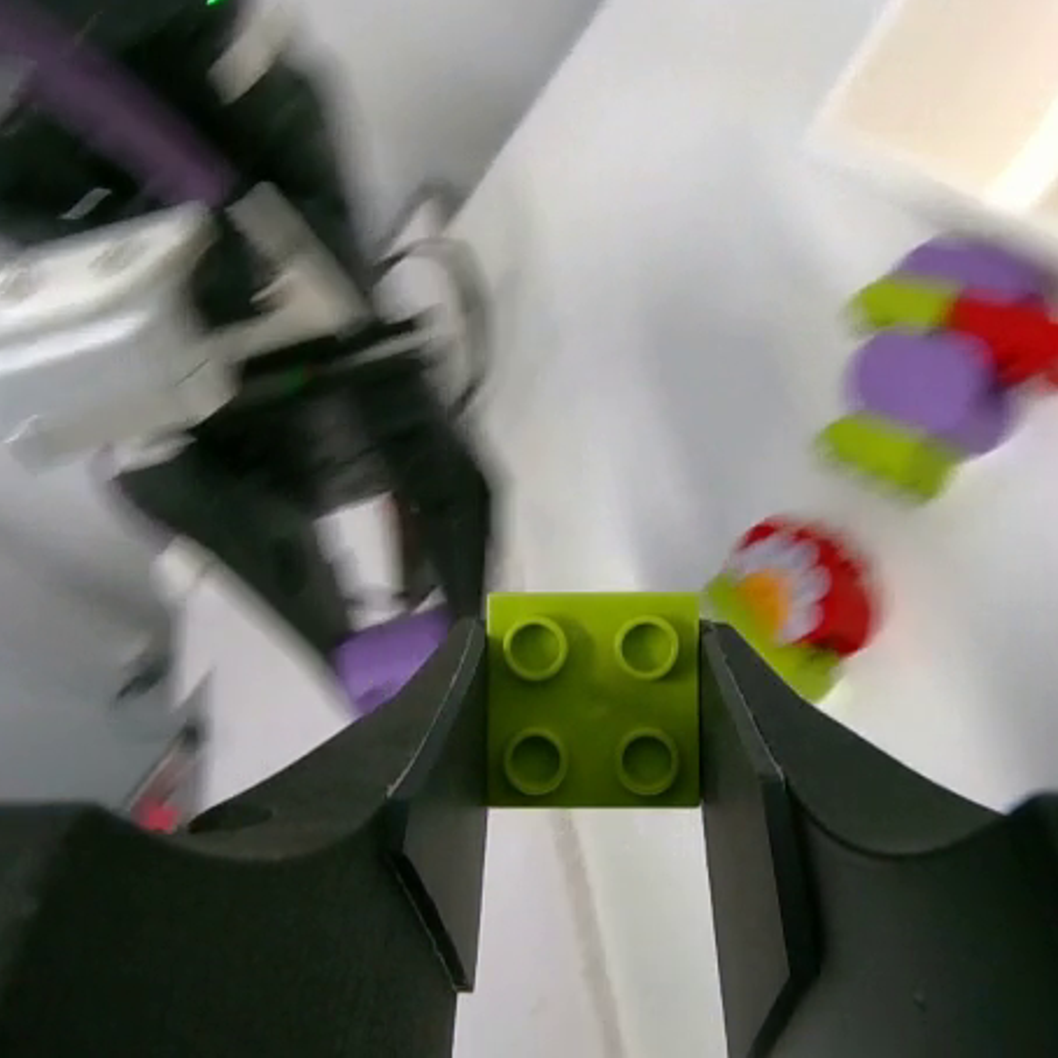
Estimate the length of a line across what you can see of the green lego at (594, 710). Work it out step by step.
True size ≈ 3.0 cm
Edges: (594, 595), (594, 805)
Size in the image = 805 - 595 = 210 px
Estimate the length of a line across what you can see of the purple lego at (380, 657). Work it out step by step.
True size ≈ 3.4 cm
Edges: (345, 693), (427, 611)
Size in the image = √((427 - 345)² + (693 - 611)²) = 116 px
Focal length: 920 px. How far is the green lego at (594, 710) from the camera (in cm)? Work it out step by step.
Distance from the camera = focal length · true size / size in the image = 920 · 3.0 / 210 = 13.1 cm
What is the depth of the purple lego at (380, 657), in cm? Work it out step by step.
Distance from the camera = focal length · true size / size in the image = 920 · 3.4 / 116 = 27.0 cm
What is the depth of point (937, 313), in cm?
35.6
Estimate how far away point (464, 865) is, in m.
0.10
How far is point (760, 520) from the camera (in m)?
0.44
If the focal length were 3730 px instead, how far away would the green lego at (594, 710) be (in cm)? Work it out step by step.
Distance from the camera = focal length · true size / size in the image = 3730 · 3.0 / 210 = 53.3 cm
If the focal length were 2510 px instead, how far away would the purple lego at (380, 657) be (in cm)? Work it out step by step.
Distance from the camera = focal length · true size / size in the image = 2510 · 3.4 / 116 = 73.6 cm
